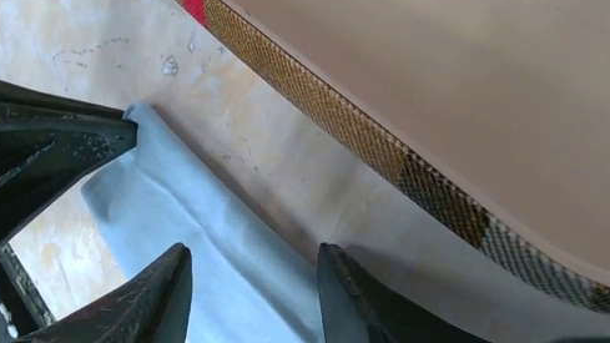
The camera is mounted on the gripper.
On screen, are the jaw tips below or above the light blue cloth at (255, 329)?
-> Above.
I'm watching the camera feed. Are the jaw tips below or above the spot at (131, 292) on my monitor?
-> Above.
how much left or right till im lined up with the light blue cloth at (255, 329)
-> 0.2 cm to the left.
